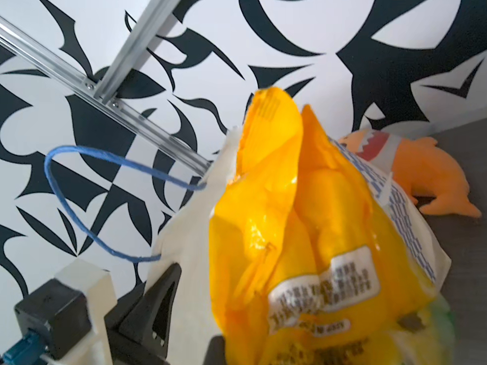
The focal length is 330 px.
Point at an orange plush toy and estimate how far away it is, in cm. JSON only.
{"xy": [429, 174], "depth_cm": 42.6}
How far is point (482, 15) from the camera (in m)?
0.384
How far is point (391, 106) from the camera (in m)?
0.538
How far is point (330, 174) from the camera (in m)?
0.104
